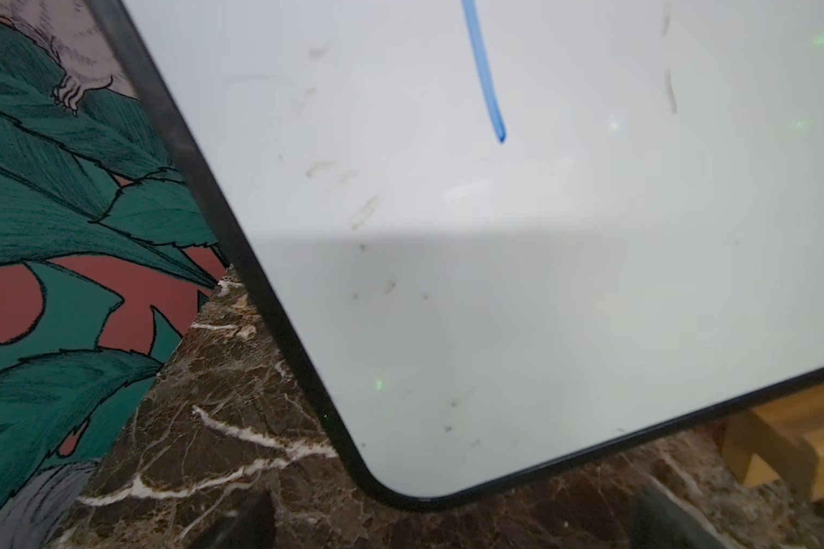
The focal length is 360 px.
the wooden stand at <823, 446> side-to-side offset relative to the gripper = 4 inches to the right.
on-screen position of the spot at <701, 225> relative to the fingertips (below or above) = Above.
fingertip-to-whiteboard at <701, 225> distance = 4 inches.
